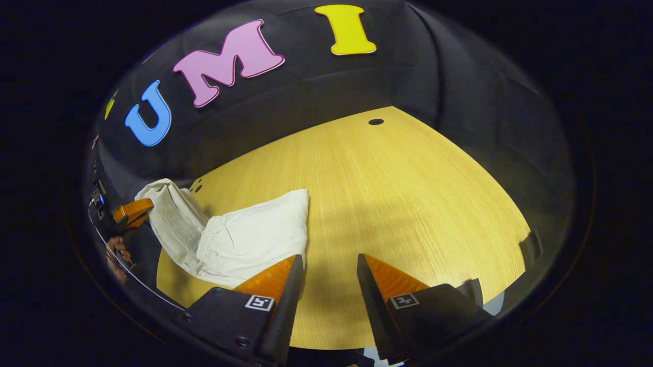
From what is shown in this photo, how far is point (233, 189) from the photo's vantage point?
0.500 metres

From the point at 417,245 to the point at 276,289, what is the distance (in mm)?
206

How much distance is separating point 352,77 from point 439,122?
1.487 ft

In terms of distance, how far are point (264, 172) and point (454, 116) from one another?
81.9cm

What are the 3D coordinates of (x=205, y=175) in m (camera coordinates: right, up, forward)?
(-0.677, 0.076, 0.727)

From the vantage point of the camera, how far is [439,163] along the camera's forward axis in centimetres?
30.8

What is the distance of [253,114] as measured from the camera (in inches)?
21.13

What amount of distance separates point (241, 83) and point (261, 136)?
0.284 meters

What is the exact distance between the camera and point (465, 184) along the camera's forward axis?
0.796ft

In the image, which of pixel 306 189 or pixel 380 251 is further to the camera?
pixel 306 189

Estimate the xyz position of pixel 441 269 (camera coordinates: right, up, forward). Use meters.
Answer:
(0.159, -0.130, 0.160)

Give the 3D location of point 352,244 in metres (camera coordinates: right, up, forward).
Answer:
(0.040, -0.103, 0.245)

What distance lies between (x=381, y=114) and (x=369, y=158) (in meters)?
0.330

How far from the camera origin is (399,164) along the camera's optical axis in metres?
0.346

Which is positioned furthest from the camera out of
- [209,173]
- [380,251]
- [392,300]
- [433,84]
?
[209,173]

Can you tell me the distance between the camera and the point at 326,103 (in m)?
0.567

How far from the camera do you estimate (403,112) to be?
54.6 cm

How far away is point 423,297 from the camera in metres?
0.060

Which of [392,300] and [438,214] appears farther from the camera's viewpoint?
[438,214]

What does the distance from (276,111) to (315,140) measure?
0.212 meters

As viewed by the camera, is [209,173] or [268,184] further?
[209,173]

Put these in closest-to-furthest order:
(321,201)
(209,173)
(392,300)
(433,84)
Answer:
(392,300)
(321,201)
(433,84)
(209,173)

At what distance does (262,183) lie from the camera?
1.507 feet
